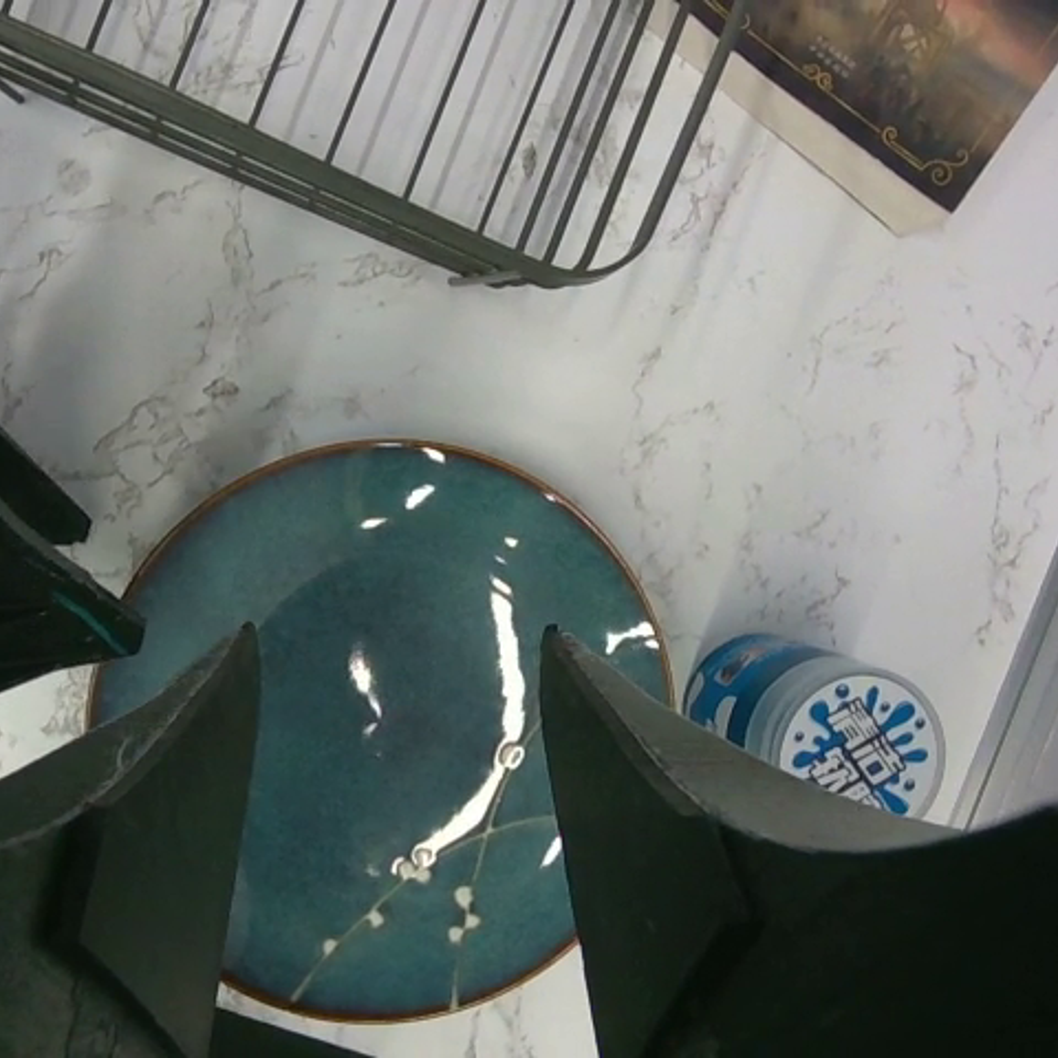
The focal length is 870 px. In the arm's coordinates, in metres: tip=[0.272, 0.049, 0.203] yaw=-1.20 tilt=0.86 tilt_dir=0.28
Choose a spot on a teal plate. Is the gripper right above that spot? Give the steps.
Teal plate: pixel (402, 571)
Where the gripper would land: (355, 583)
Offset right in the picture ≈ 0.018 m
Offset up in the picture ≈ 0.005 m
Picture right, in the arm's axes = (cos(yaw), sin(yaw)) = (cos(-1.20), sin(-1.20)) = (0.362, -0.932)
Picture up, in the arm's axes = (-sin(yaw), cos(yaw)) = (0.932, 0.362)
Move = offset right × picture right + offset up × picture up = 0.018 × (0.362, -0.932) + 0.005 × (0.932, 0.362) = (0.011, -0.015) m
Target = tip + move = (0.272, 0.049) + (0.011, -0.015) = (0.283, 0.034) m
Length of the move = √(0.011² + (-0.015)²) = 0.019 m
Lined up (within 0.02 m)? 0.019 < 0.02, so yes
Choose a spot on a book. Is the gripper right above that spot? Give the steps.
Book: pixel (895, 93)
Where the gripper would land: (355, 583)
Offset right in the picture ≈ 0.209 m
Offset up in the picture ≈ 0.188 m
Picture right, in the arm's axes = (cos(yaw), sin(yaw)) = (cos(-1.20), sin(-1.20)) = (0.362, -0.932)
Picture up, in the arm's axes = (-sin(yaw), cos(yaw)) = (0.932, 0.362)
Move = offset right × picture right + offset up × picture up = 0.209 × (0.362, -0.932) + 0.188 × (0.932, 0.362) = (0.251, -0.127) m
Target = tip + move = (0.272, 0.049) + (0.251, -0.127) = (0.523, -0.078) m
Length of the move = √(0.251² + (-0.127)²) = 0.281 m
Lined up (within 0.02 m)? 0.281 ≥ 0.02, so no
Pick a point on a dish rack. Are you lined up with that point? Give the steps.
Dish rack: pixel (470, 133)
Where the gripper would land: (355, 583)
Offset right in the picture ≈ 0.047 m
Offset up in the picture ≈ 0.176 m
Picture right, in the arm's axes = (cos(yaw), sin(yaw)) = (cos(-1.20), sin(-1.20)) = (0.362, -0.932)
Picture up, in the arm's axes = (-sin(yaw), cos(yaw)) = (0.932, 0.362)
Move = offset right × picture right + offset up × picture up = 0.047 × (0.362, -0.932) + 0.176 × (0.932, 0.362) = (0.181, 0.020) m
Target = tip + move = (0.272, 0.049) + (0.181, 0.020) = (0.453, 0.069) m
Length of the move = √(0.181² + 0.020²) = 0.182 m
Lined up (within 0.02 m)? 0.182 ≥ 0.02, so no
